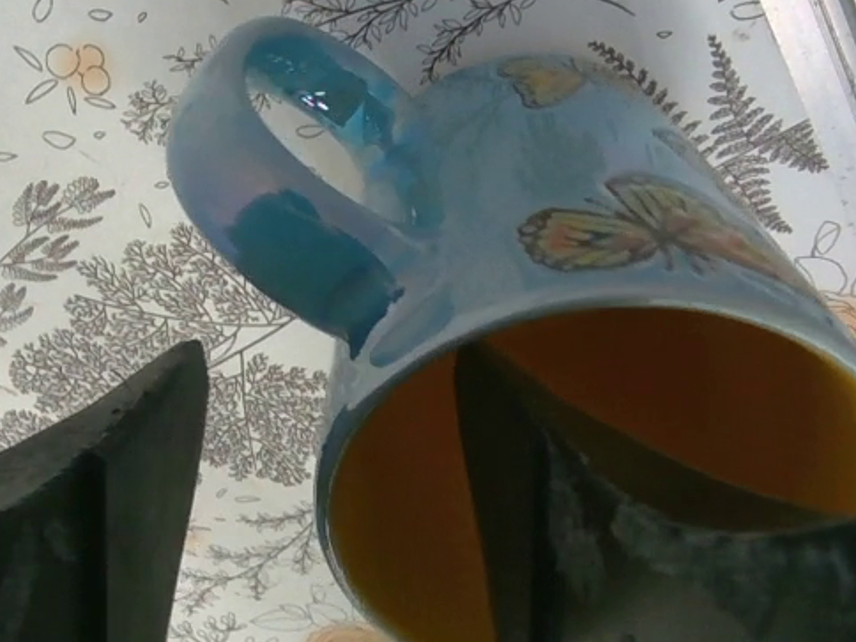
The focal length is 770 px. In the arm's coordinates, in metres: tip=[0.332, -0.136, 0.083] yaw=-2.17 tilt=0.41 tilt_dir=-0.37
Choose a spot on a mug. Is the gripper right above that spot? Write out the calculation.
Mug: at (549, 236)
Going straight down, the gripper lands at: (358, 207)
Error right in the image ≈ 0.035 m
Error up in the image ≈ 0.036 m (measured in the arm's xy plane; from this camera angle, the point appears below the landing spot)
Image right, in the arm's axes = (cos(yaw), sin(yaw)) = (cos(-2.17), sin(-2.17)) = (-0.564, -0.826)
Image up, in the arm's axes = (-sin(yaw), cos(yaw)) = (0.826, -0.564)
Move = error right · image right + error up · image up = 0.035 · (-0.564, -0.826) + 0.036 · (0.826, -0.564) = (0.010, -0.049) m
Target = tip + move = (0.332, -0.136) + (0.010, -0.049) = (0.342, -0.185) m
Distance to move = √(0.010² + (-0.049)²) = 0.050 m
Lined up (within 0.02 m)? 0.050 ≥ 0.02, so no
